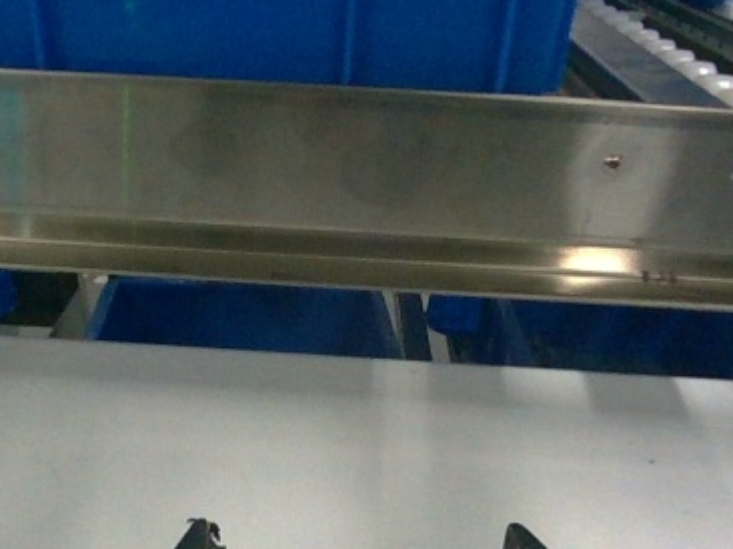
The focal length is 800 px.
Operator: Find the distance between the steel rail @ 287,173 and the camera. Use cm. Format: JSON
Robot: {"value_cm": 37.4}
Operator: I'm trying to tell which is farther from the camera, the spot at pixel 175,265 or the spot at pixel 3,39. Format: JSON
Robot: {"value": "spot at pixel 175,265"}
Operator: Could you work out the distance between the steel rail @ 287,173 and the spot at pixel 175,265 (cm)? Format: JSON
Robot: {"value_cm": 8.2}
